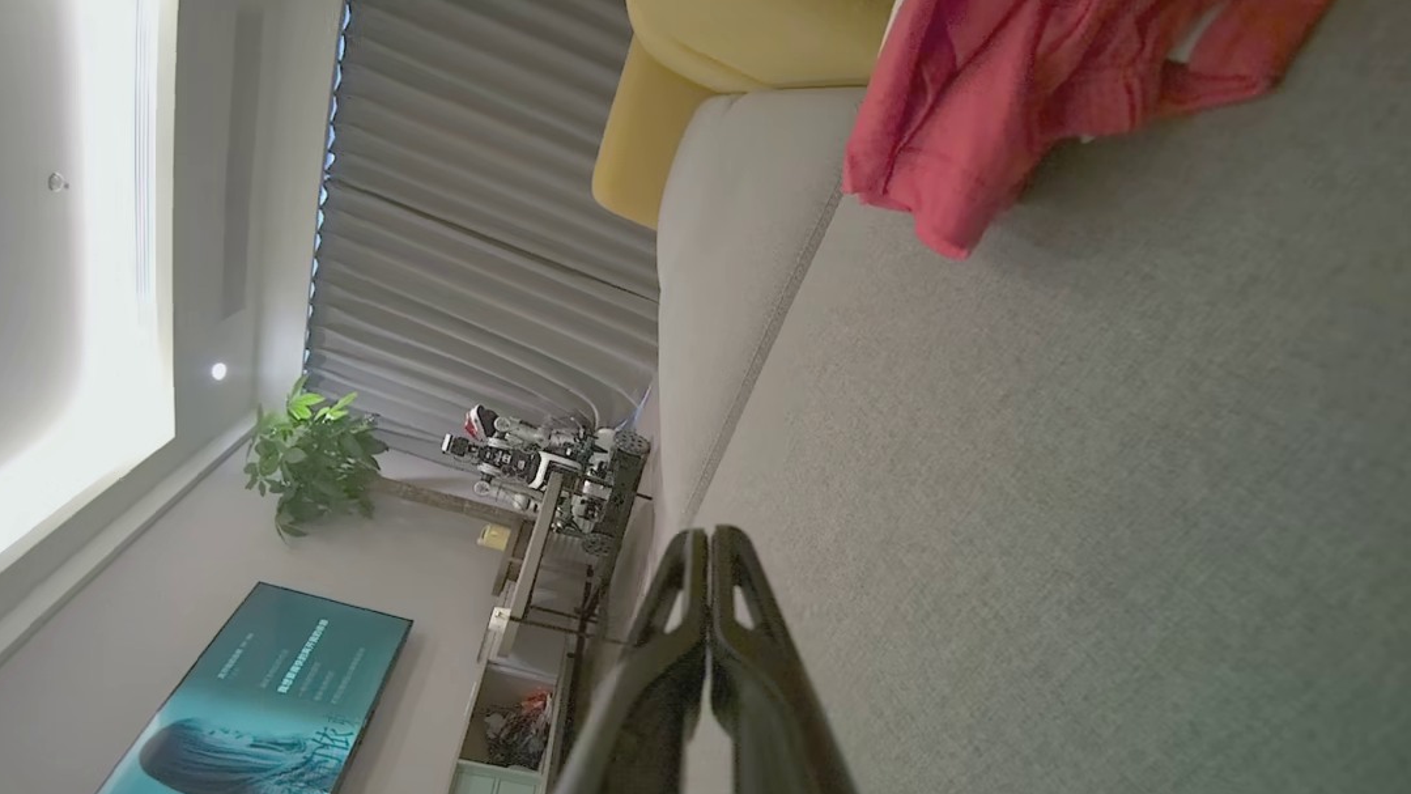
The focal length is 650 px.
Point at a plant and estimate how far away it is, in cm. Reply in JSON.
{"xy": [313, 448], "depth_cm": 353.5}
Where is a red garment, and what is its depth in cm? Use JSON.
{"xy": [1021, 64], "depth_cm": 17.0}
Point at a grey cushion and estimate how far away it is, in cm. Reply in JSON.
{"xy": [1126, 480], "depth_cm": 16.8}
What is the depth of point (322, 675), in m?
2.78
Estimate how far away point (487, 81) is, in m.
3.39
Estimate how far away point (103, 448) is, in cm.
306.0
